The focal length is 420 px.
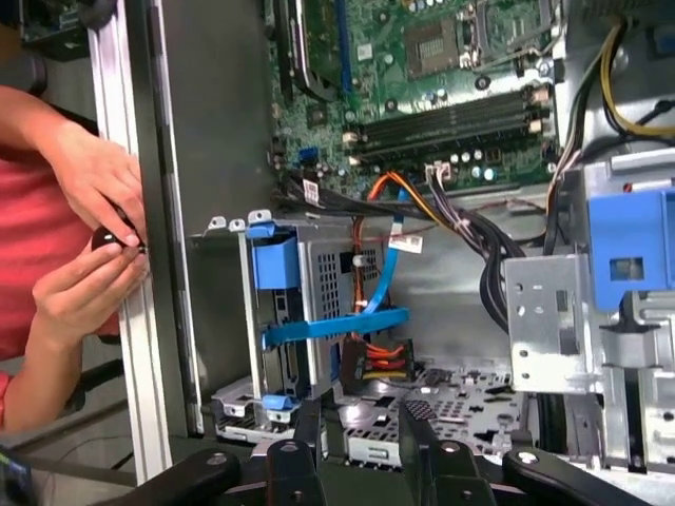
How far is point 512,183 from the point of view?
0.321 meters

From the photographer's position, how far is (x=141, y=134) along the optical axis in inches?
10.74

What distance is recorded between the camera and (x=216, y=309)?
310mm

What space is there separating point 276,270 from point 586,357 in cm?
16.5

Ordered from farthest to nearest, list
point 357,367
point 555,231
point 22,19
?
1. point 22,19
2. point 555,231
3. point 357,367

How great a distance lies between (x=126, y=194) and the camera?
48.2 cm

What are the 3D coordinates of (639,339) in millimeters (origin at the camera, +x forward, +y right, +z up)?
(165, 122, -33)

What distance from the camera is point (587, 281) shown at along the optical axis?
0.578 ft

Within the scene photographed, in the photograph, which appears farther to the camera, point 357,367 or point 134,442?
point 134,442

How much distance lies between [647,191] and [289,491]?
0.541 feet

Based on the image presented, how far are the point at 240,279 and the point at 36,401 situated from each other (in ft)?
1.580

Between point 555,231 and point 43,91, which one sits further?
point 43,91

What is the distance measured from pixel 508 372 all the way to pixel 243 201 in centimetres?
26.0

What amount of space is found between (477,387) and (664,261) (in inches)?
7.24

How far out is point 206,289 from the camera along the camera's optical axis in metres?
0.298

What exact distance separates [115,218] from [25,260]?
26.7cm

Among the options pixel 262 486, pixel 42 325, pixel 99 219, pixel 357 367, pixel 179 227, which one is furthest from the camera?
pixel 42 325

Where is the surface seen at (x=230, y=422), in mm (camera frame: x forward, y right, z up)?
(269, -67, -106)

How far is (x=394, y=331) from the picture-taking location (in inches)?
15.31

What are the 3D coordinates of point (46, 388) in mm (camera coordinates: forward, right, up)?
(585, -407, -185)

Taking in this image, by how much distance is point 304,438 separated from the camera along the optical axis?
12.3 cm

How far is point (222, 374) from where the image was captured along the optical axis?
306 millimetres

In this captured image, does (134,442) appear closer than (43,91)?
Yes
